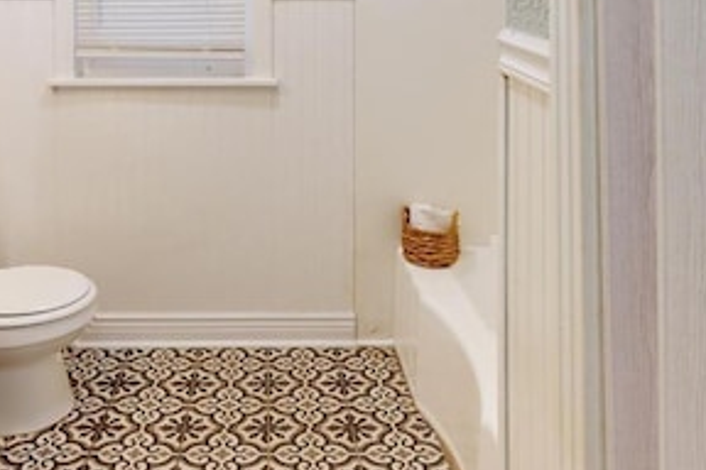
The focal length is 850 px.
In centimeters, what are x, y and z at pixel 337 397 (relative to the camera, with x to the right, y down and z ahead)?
(-7, 51, 284)

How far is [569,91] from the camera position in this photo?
0.88m

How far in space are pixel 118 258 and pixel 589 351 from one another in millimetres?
2443

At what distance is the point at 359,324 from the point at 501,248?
6.23 ft

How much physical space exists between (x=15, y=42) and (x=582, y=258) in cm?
253

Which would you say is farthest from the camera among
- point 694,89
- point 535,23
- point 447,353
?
point 447,353

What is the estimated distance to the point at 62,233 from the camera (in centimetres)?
301

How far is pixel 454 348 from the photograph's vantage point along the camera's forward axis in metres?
2.45

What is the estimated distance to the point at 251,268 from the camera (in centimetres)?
317

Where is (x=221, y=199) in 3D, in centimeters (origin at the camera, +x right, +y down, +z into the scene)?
(-48, -13, 311)

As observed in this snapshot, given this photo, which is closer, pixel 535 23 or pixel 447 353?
pixel 535 23

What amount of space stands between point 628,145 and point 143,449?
6.27 feet

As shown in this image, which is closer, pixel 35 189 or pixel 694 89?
pixel 694 89

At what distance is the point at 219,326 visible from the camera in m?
3.18

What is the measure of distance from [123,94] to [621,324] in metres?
2.43

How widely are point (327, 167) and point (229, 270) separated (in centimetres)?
53

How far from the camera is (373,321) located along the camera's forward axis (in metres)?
3.25

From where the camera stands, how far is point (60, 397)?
255 cm

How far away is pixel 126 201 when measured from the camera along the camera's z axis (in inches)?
120

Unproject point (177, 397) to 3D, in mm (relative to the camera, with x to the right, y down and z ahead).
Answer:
(-567, 521, 2752)

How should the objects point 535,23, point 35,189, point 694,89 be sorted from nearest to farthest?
point 694,89
point 535,23
point 35,189

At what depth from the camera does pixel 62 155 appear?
296 centimetres

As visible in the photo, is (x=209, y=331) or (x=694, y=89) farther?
(x=209, y=331)
